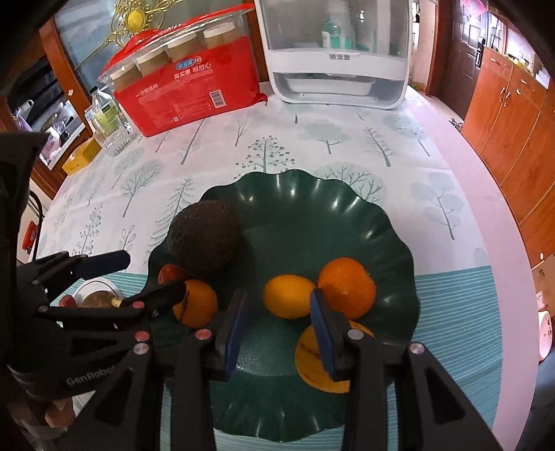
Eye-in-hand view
which of the spot at pixel (x=197, y=66) and the green scalloped dish seen at (x=347, y=194) does the camera see from farther away
Reply in plain English.
The spot at pixel (x=197, y=66) is deeper.
camera to the spot at pixel (x=107, y=180) longer than camera to the spot at pixel (x=207, y=67)?
Yes
Which is at less depth: the spot at pixel (x=140, y=324) or the spot at pixel (x=341, y=260)? Reply in plain English.
The spot at pixel (x=140, y=324), by the look of it.
Verify: the spot at pixel (x=252, y=393) has smaller depth from the camera than the spot at pixel (x=230, y=64).
Yes
